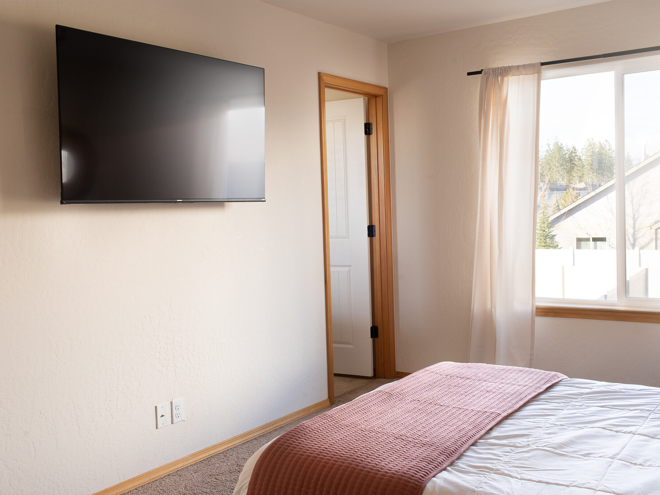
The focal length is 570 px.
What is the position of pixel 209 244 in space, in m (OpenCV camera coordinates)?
(-0.63, -0.02, 2.97)

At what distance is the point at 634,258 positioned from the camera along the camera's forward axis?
348cm

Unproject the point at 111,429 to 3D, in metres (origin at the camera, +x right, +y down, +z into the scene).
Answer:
(-0.97, 0.81, 2.51)

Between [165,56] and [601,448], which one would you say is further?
[165,56]

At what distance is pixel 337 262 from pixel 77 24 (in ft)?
8.32

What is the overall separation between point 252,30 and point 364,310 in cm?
215

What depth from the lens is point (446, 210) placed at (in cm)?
403

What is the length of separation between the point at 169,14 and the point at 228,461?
2.23 meters

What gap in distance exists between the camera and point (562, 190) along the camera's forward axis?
12.1ft

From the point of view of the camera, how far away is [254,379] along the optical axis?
3.21 m

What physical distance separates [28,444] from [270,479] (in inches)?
45.9

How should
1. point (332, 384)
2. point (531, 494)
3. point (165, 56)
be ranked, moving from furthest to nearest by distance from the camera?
1. point (332, 384)
2. point (165, 56)
3. point (531, 494)

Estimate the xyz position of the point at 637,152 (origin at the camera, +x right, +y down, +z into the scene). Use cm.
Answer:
(186, -57, 346)

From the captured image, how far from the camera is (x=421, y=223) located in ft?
13.6

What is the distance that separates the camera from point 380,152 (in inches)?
165

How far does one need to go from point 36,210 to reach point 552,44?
313 centimetres

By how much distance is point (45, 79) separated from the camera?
2293mm

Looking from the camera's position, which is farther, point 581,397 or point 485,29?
point 485,29

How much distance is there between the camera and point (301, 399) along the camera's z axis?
3.54 meters

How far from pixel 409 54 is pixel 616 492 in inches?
134

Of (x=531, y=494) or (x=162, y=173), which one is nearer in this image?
(x=531, y=494)

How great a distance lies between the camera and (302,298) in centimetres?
354

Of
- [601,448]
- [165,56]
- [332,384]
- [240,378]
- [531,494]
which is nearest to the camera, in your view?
[531,494]
